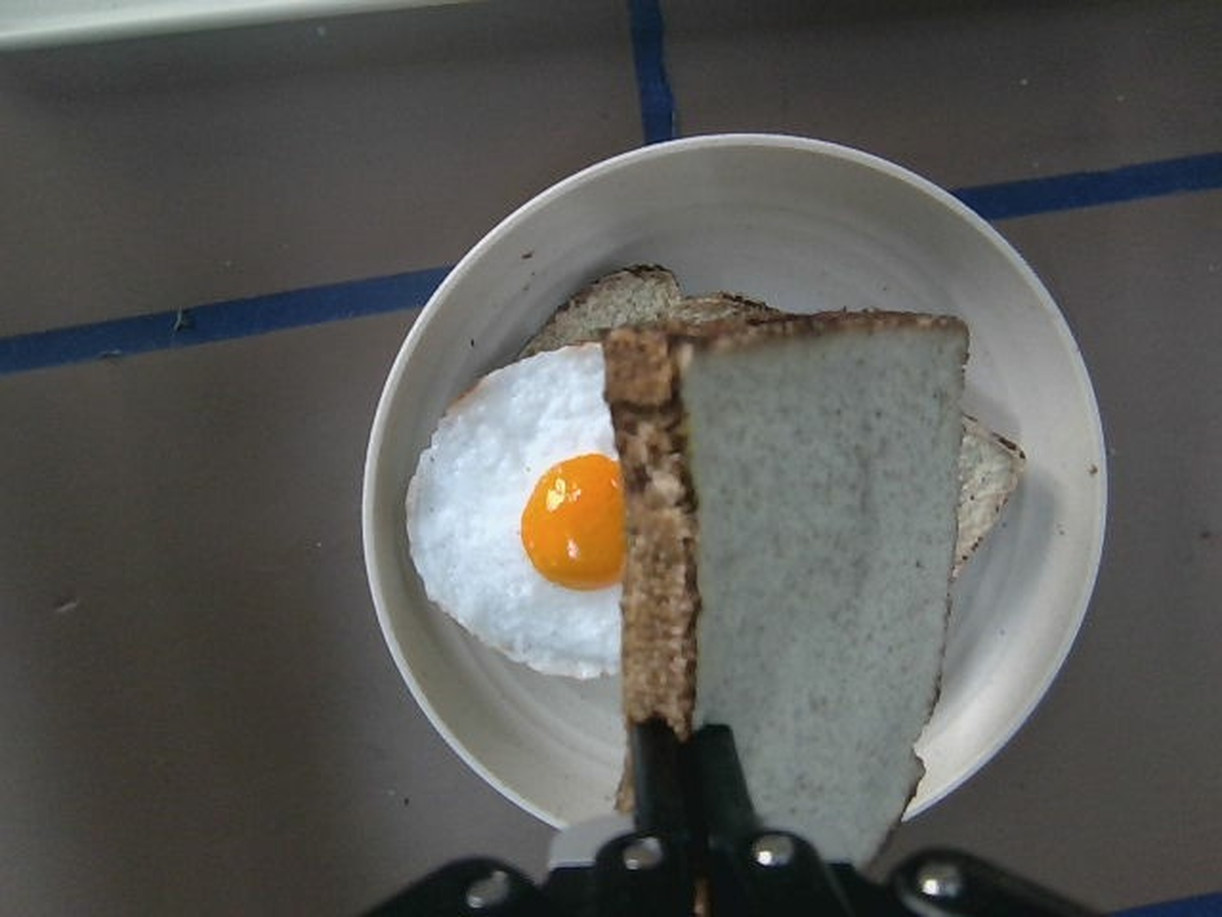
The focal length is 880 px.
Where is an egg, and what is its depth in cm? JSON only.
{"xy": [516, 505], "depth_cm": 22.9}
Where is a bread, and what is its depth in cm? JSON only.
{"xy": [787, 444], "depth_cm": 14.7}
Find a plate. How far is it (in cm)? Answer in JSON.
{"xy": [804, 224], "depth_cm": 23.6}
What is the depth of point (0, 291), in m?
0.240
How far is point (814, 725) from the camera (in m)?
0.162
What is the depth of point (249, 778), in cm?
26.6
